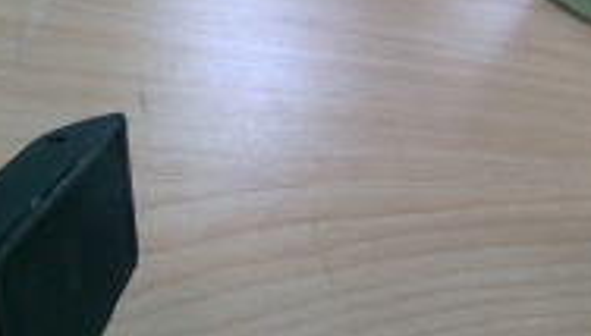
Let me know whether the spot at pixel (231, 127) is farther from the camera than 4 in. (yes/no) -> yes
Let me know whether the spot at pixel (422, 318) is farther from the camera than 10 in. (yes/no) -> no
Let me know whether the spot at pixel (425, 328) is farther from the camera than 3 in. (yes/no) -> yes
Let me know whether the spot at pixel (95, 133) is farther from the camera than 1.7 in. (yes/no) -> yes
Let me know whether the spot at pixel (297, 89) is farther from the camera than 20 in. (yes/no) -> no
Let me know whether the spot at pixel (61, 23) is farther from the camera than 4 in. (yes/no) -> yes
